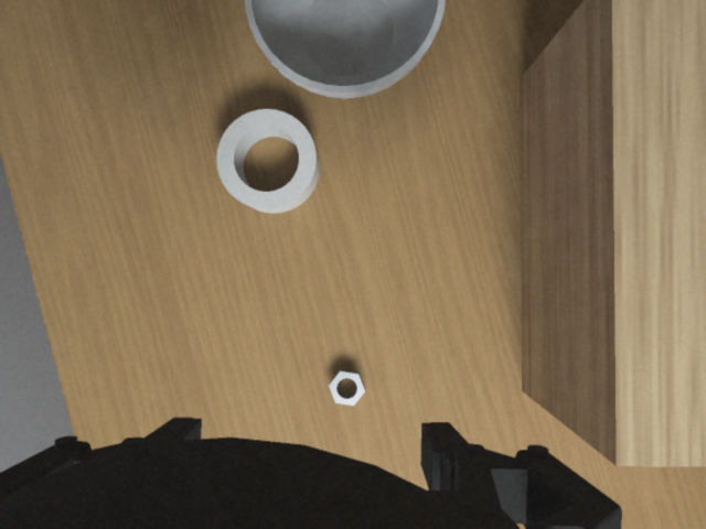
[request] For alignment with the roll of tape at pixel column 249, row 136, would you move the gripper left or right?
[reply] Left
[request] Tell me if the block is further right than the fingers.
[reply] Yes
[request] closer to the fingers: the spot at pixel column 88, row 168 or the nut
[reply] The nut
[request] In this image, how far are the gripper's fingertips from the bowl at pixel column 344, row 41?
[reply] 20.2 cm
